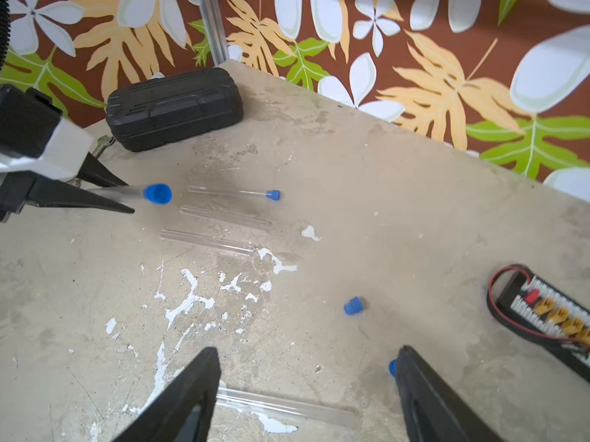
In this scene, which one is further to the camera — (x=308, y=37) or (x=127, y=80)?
(x=127, y=80)

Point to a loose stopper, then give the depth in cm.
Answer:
(353, 307), 29.3 cm

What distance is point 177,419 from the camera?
0.225 feet

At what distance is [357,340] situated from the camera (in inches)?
11.16

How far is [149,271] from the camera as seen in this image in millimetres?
353

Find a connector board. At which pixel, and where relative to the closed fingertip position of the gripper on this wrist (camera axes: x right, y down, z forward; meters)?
(581,344), offset (0.295, 0.070, 0.150)

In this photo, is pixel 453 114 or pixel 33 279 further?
pixel 453 114

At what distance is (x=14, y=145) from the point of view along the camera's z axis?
0.475ft

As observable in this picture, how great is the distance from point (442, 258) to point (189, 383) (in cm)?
35.2

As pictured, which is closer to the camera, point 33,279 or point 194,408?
point 194,408

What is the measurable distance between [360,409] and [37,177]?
1.137 ft

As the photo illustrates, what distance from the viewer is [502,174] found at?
0.42 meters

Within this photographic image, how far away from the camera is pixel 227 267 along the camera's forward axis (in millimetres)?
348

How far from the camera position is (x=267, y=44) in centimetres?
65.2

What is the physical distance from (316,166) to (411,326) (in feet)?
0.95

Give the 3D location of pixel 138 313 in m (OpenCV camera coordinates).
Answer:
(-0.195, 0.108, 0.320)

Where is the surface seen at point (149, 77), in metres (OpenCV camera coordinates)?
(-0.383, -0.355, 0.672)

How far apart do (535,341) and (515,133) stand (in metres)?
0.32

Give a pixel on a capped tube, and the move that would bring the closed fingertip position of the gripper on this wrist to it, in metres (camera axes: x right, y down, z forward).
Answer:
[232, 193], offset (-0.111, -0.094, 0.334)

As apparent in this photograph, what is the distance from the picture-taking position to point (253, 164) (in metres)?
0.47
